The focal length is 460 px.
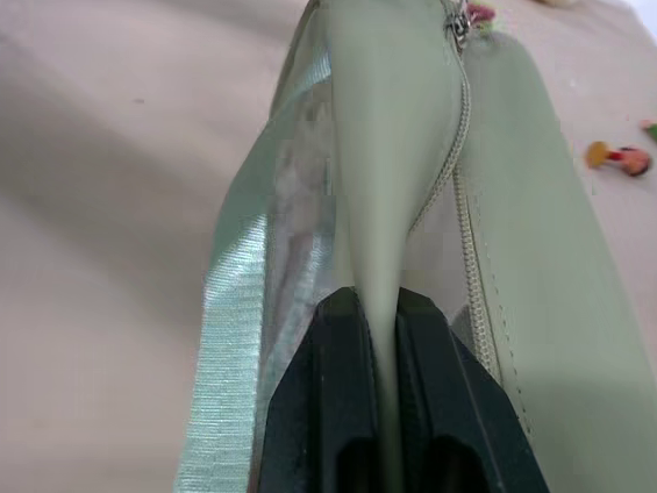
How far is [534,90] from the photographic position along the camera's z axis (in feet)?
0.455

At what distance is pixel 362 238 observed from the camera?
0.086 metres

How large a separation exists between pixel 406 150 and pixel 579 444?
0.069 metres

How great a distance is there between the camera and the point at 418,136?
0.339ft

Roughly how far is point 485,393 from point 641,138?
0.559m

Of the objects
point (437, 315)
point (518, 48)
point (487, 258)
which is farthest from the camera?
point (518, 48)

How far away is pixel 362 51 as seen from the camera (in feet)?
0.358

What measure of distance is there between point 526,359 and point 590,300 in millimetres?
23

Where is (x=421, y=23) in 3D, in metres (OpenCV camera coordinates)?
(0.025, -0.060, 0.122)

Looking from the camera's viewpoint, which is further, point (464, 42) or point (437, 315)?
point (464, 42)

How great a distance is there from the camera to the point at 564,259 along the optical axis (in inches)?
4.10

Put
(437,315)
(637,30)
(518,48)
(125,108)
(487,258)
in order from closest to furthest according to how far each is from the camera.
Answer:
(437,315) < (487,258) < (518,48) < (125,108) < (637,30)

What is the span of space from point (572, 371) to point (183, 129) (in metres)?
0.272

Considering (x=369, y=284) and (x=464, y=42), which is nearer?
(x=369, y=284)

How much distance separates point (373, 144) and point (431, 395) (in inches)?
2.17

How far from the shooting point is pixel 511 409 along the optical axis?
0.208 feet

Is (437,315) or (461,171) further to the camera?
(461,171)

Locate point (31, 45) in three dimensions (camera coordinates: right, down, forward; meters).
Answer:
(-0.200, -0.135, 0.303)

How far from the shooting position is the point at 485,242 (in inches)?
4.00

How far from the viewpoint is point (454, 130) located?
0.368 feet

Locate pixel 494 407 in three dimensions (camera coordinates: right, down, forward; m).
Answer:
(0.023, 0.023, 0.063)

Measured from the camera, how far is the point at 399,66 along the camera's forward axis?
0.354ft
